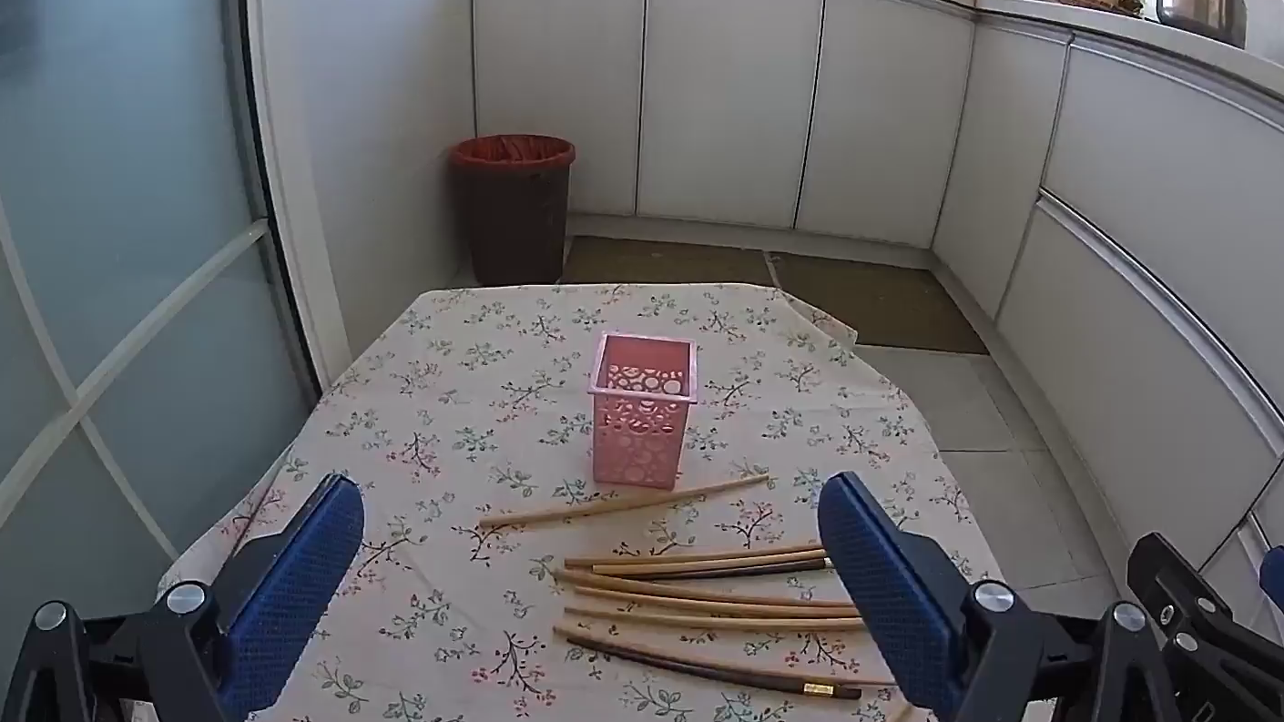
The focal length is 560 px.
Along the camera's viewing axis, the red-lined bin located at (514, 208) is 1.108m out.
Of the flowered cloth located at (431, 686) and the pink perforated holder located at (645, 409), the camera is farther from the pink perforated holder.
The physical width of the pink perforated holder located at (645, 409) comes out to 0.069m.
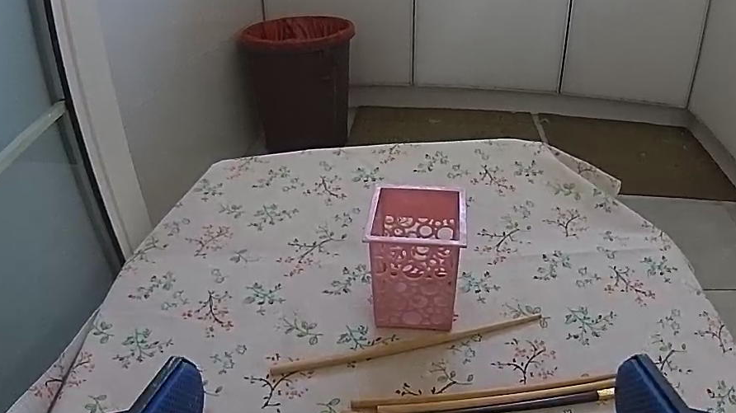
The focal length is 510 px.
Along the camera's viewing axis, the pink perforated holder located at (417, 256) is 0.386m out.
